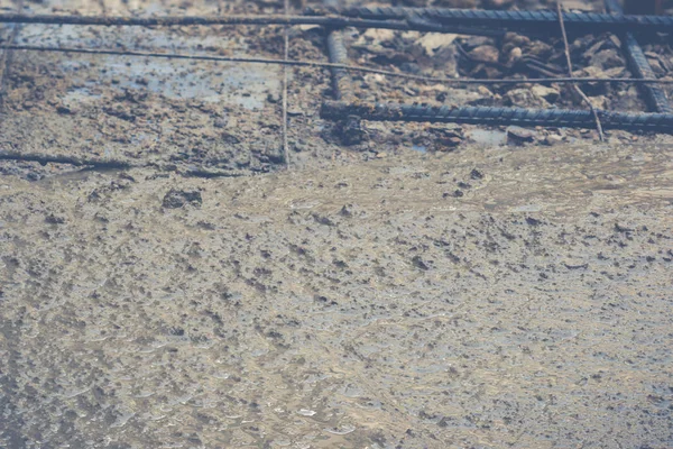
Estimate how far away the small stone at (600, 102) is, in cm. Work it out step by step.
Opposite edges: (588, 99), (609, 99)
Physical size: about 13.3 cm
Size in the image = 609 - 588 = 21 px
Focal length: about 810 px
Distance from the camera = focal length * physical size / size in the image = 810 * 13.3 / 21 = 513.0 cm
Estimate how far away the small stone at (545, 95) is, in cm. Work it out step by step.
Opposite edges: (532, 86), (559, 98)
Physical size: about 18.7 cm
Size in the image = sqrt((559 - 532)^2 + (98 - 86)^2) = 30 px
Distance from the camera = focal length * physical size / size in the image = 810 * 18.7 / 30 = 504.9 cm
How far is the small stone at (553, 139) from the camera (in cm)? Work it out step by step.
Opposite edges: (540, 140), (563, 139)
Physical size: about 13.6 cm
Size in the image = sqrt((563 - 540)^2 + (140 - 139)^2) = 23 px
Distance from the camera = focal length * physical size / size in the image = 810 * 13.6 / 23 = 479.0 cm
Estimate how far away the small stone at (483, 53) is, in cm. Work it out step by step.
Opposite edges: (468, 52), (499, 57)
Physical size: about 21.3 cm
Size in the image = sqrt((499 - 468)^2 + (57 - 52)^2) = 31 px
Distance from the camera = focal length * physical size / size in the image = 810 * 21.3 / 31 = 556.5 cm
